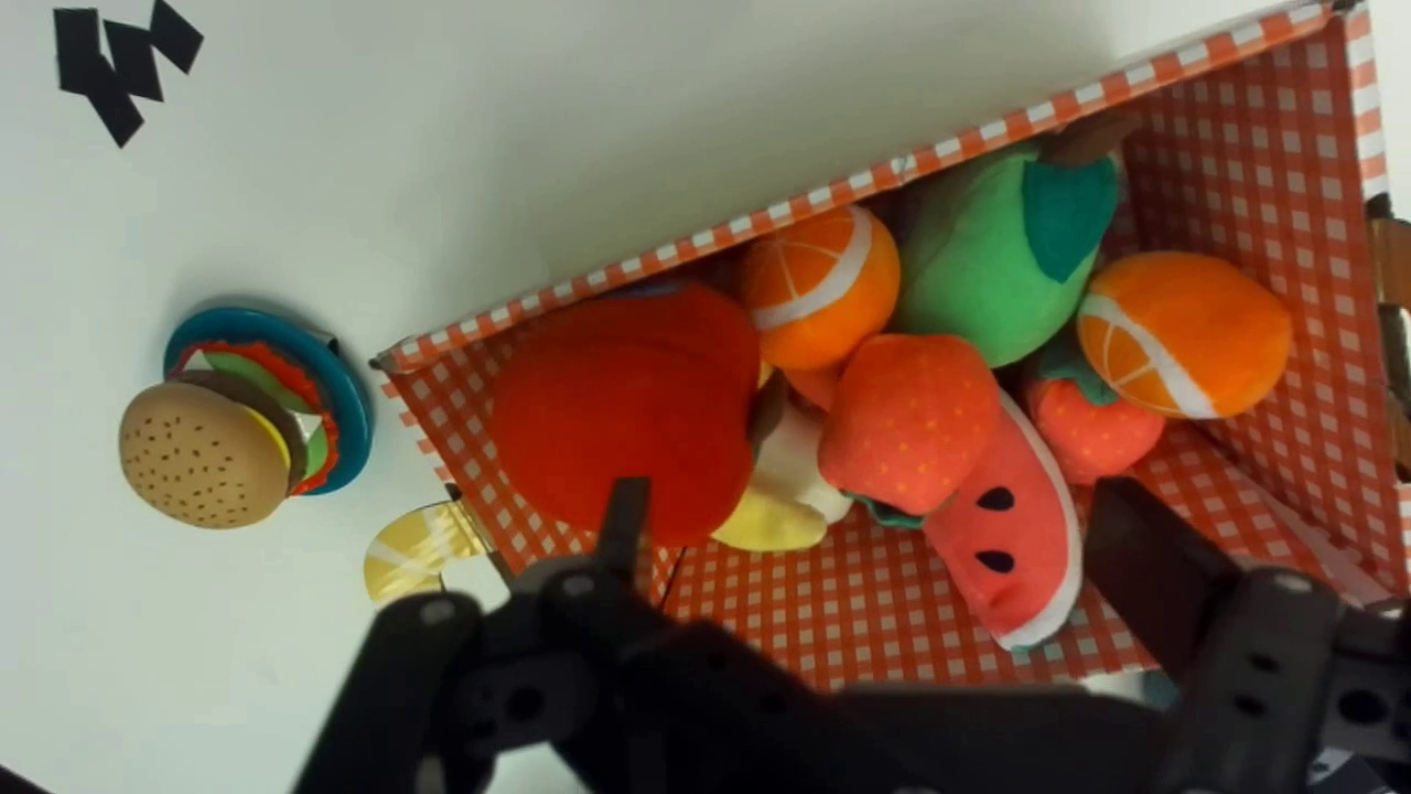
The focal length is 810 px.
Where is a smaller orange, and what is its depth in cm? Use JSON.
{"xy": [1184, 334], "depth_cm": 22.6}
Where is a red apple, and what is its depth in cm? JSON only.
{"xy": [634, 403], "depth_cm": 20.1}
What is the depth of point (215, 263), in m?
0.346
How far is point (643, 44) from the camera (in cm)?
28.4
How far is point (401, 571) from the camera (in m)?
0.260
